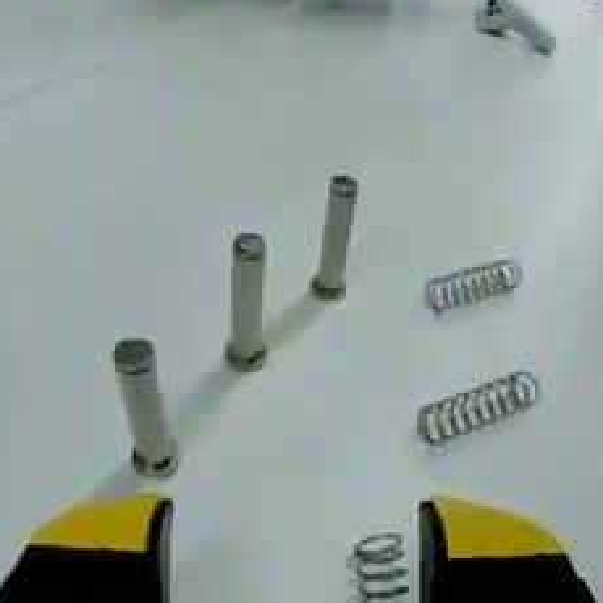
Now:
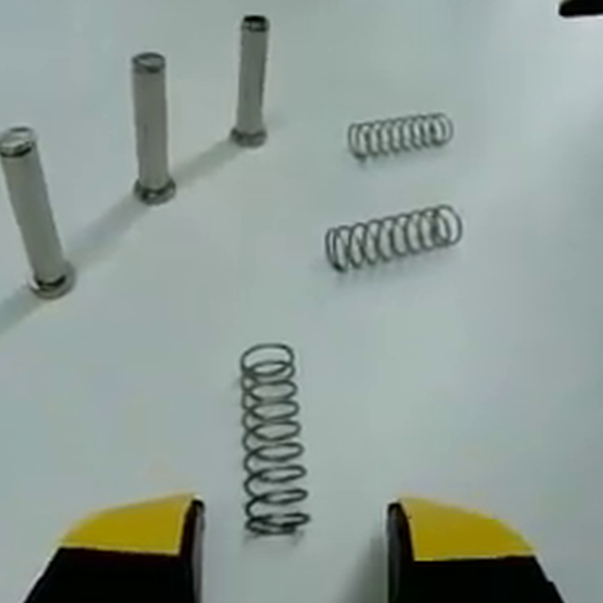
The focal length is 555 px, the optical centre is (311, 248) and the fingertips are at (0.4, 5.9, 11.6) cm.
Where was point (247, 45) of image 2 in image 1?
[334, 207]
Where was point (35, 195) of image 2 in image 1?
[149, 398]
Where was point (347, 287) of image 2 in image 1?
[437, 457]
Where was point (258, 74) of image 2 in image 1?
[343, 236]
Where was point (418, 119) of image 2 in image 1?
[489, 267]
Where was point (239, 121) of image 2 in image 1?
[320, 274]
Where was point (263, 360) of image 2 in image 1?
[371, 544]
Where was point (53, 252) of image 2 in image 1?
[160, 435]
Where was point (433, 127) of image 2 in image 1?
[503, 273]
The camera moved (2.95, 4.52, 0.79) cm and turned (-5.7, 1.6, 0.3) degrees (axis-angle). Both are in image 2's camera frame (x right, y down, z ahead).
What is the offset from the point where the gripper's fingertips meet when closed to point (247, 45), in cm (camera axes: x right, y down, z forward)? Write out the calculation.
In image 1: (334, 207)
Lens distortion: too large to triangulate
Depth ≈ 21.7 cm
Right of the camera ≈ -2.6 cm
Down from the camera ≈ -8.4 cm
Offset = (right, down, depth) - fingertips = (-2.6, -8.4, 21.7) - (0.4, 5.9, 11.6) = (-3.0, -14.3, 10.1) cm
If I closed now, would that point be between the fingertips? no
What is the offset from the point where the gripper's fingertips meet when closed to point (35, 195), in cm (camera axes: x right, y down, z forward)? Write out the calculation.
In image 1: (149, 398)
Lens distortion: too large to triangulate
Depth ≈ 14.7 cm
Right of the camera ≈ -8.0 cm
Down from the camera ≈ -1.6 cm
Offset = (right, down, depth) - fingertips = (-8.0, -1.6, 14.7) - (0.4, 5.9, 11.6) = (-8.4, -7.5, 3.1) cm
If I closed now, would that point be between the fingertips? no
